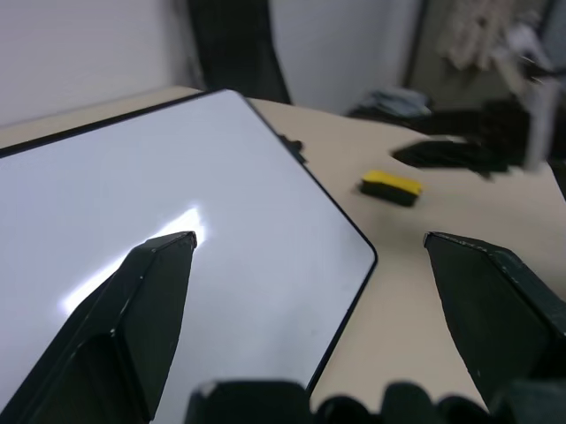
How far into the scene is the surface at (x=529, y=288), counting from the camera in cm?
=> 7 centimetres
Find the depth of the surface at (x=551, y=116). I need it in cm.
=> 23 centimetres
So is the surface at (x=203, y=102) further from the camera than 40 centimetres, would you say? True or false?
=> false
